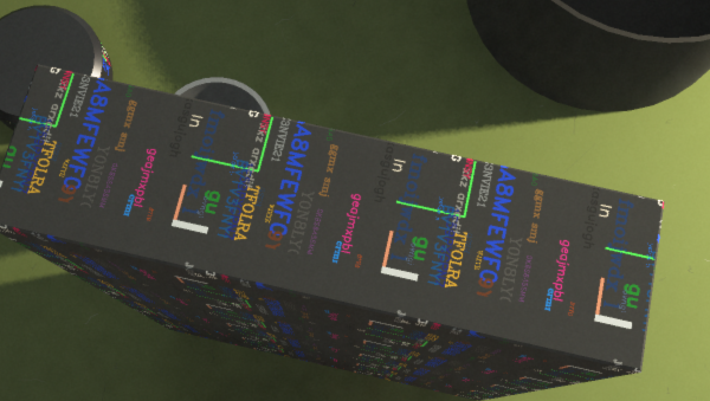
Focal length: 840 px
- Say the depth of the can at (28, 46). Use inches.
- roughly 21.7 in
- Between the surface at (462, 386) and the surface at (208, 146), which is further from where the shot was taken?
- the surface at (462, 386)
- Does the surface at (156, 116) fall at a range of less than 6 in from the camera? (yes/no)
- no
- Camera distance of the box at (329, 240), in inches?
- roughly 10.0 in
